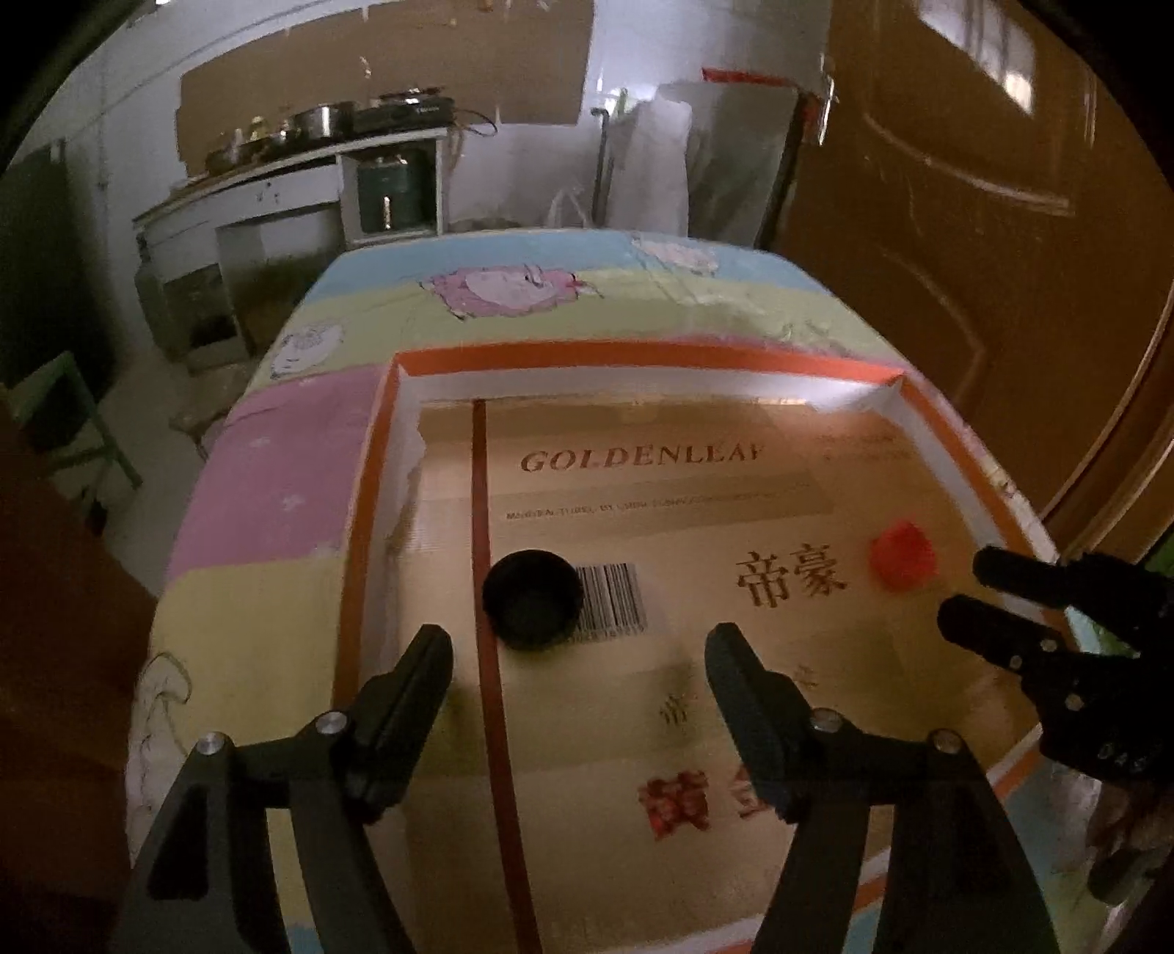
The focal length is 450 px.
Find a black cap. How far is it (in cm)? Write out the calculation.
Position in the image: (533, 599)
Edges: (515, 552), (552, 645)
Size in the image = sqrt((552 - 515)**2 + (645 - 552)**2) = 100 px
True size ~ 3.0 cm
Depth = focal length * true size / size in the image = 450 * 3.0 / 100 = 13.5 cm
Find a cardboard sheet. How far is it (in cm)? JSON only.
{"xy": [661, 705], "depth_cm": 12.5}
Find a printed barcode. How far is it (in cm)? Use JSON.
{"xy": [611, 596], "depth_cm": 14.6}
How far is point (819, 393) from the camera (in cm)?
23.2
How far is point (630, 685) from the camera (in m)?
0.129
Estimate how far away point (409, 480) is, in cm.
17.2
